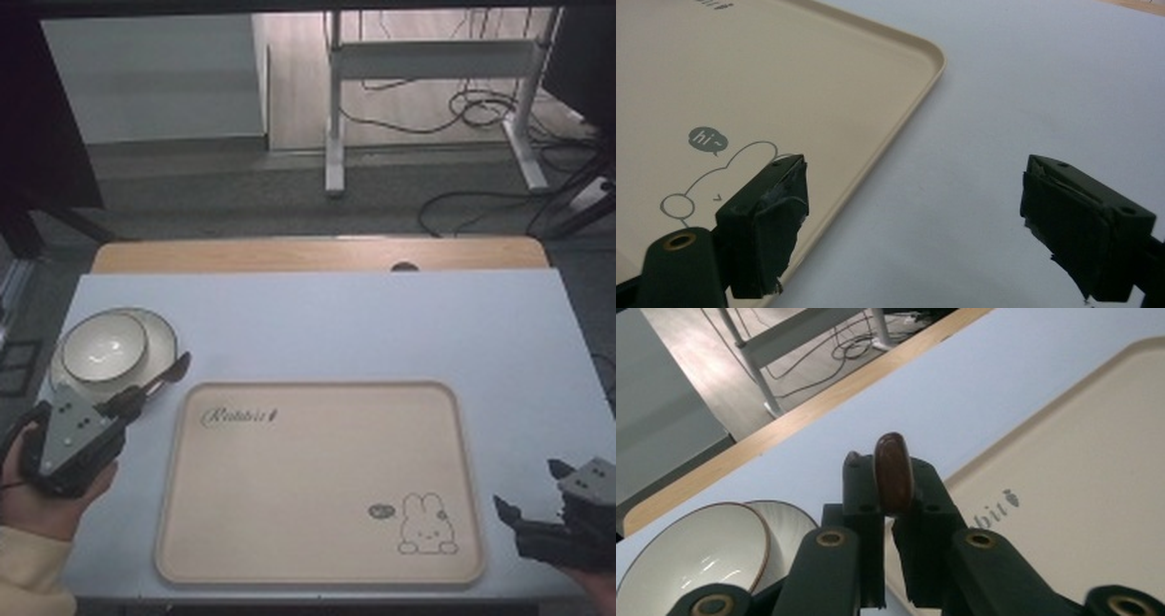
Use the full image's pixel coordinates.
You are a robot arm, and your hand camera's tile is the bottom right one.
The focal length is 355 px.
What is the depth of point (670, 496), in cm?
48.5
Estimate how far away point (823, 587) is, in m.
0.063
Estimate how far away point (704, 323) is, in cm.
392.8
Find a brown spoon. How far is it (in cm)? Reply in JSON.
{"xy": [892, 473], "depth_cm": 9.4}
